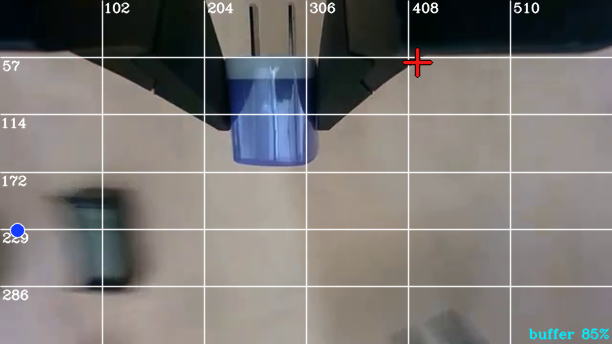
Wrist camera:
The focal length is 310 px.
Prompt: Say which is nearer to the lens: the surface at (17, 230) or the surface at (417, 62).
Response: the surface at (417, 62)

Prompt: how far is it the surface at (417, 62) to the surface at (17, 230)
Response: 264 mm

